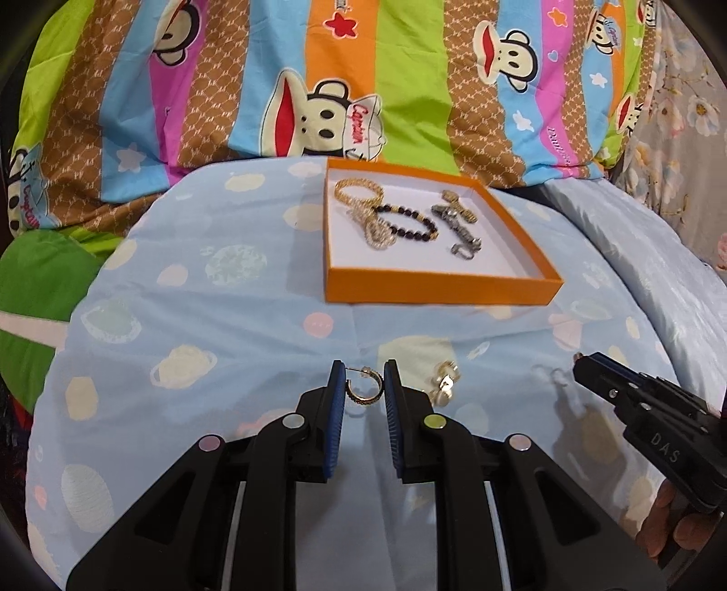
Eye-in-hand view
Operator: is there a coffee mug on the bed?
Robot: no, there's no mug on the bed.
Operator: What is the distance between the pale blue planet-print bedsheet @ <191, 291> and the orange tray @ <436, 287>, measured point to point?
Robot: 18.0 cm
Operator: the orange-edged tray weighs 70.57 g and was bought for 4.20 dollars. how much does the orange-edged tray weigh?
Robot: 70.57 g
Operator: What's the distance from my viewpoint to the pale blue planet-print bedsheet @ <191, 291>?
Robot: 18.2 cm
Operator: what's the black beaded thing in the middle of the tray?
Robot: a beaded bracelet
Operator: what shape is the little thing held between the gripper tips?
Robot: a small ring or hoop
